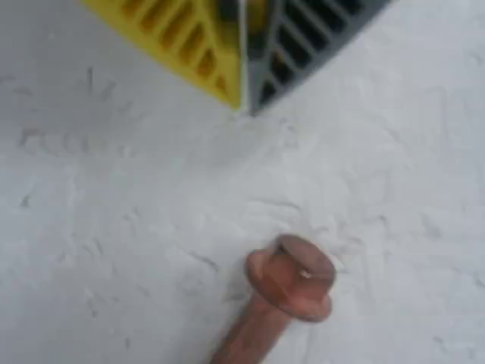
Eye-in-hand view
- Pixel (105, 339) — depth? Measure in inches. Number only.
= 5.8
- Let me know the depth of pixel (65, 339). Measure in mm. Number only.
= 148
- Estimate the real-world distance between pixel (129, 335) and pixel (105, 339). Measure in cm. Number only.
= 1.0
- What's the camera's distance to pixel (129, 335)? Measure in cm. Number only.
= 14.8
